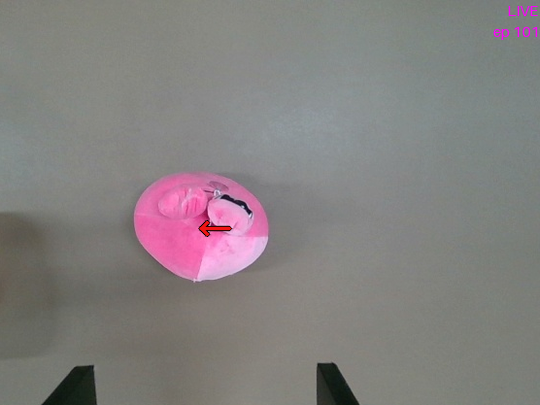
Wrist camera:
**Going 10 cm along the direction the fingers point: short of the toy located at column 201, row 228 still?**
Yes

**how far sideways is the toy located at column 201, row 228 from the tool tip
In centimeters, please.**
Left by 2.3 cm

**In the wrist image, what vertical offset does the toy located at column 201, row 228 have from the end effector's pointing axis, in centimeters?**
Up by 3.3 cm

